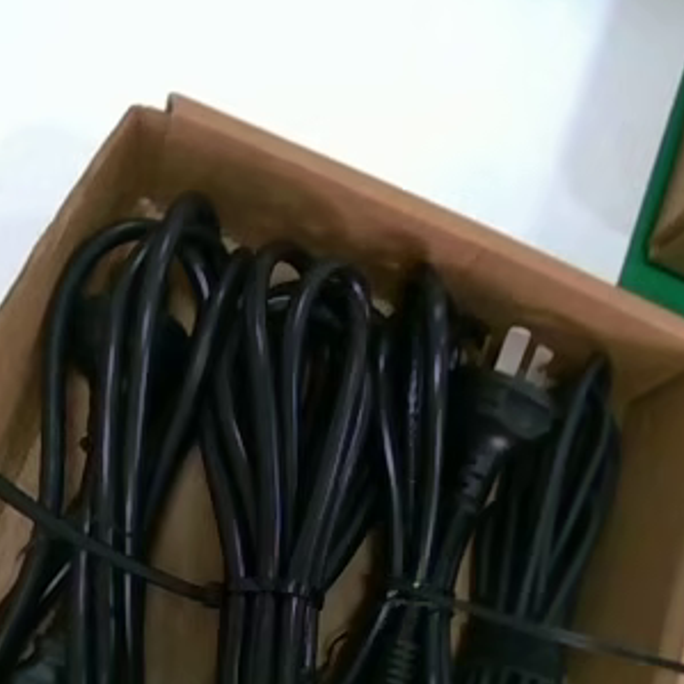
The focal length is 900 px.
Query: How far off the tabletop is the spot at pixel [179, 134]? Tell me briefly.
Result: It's 1.9 inches up.
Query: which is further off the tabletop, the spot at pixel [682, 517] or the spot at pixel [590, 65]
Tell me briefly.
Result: It's the spot at pixel [682, 517].
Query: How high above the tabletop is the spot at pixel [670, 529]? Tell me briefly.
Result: It's 1.7 inches up.
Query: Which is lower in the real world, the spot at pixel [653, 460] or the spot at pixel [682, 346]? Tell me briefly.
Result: The spot at pixel [653, 460] is lower.
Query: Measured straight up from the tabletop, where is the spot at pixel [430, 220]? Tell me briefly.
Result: Its height is 2.2 inches.
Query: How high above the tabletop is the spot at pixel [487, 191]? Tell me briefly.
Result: It's 0.0 inches up.
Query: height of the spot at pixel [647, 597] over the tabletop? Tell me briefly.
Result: Its height is 1.7 inches.
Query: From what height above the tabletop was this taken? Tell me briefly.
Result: It's 10.8 inches up.
